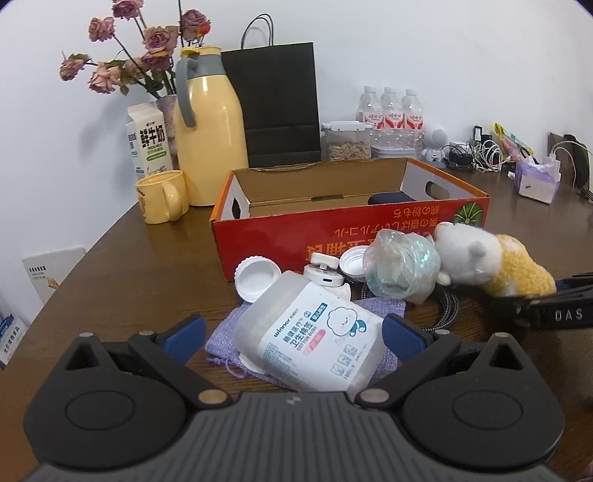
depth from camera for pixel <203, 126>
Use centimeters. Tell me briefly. From the lens, pixel <203, 126> is about 43.8cm away.
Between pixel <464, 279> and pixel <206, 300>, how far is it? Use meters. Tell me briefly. The actual distance between pixel <206, 300> and pixel <464, 279> is close to 0.241m.
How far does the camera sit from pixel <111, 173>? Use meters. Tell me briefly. In camera coordinates, pixel <111, 173> has a depth of 0.678m.
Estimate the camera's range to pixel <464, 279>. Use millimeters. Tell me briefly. The distance between the lens and pixel <464, 279> is 196mm.
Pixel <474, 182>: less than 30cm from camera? No
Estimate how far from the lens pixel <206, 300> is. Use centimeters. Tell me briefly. From the lens, pixel <206, 300> is about 26.6cm away.
